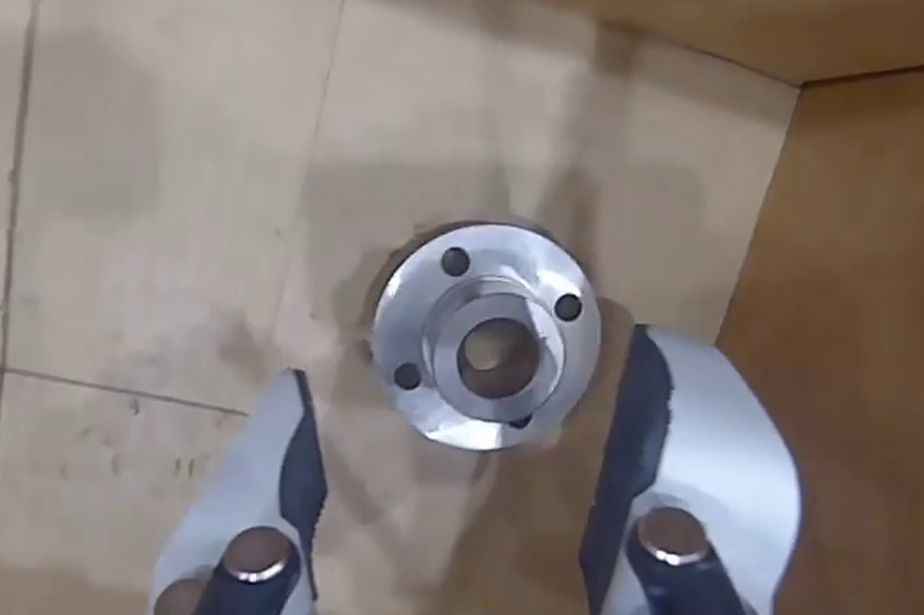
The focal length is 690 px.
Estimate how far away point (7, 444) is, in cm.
16.8
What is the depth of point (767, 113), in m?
0.165
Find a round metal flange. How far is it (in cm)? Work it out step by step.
Location: (487, 316)
Endpoints: (371, 336), (600, 336)
Size in the image = 600 - 371 = 229 px
True size ≈ 5.3 cm
Distance = focal length · true size / size in the image = 690 · 5.3 / 229 = 16.0 cm
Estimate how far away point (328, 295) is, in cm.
16.7
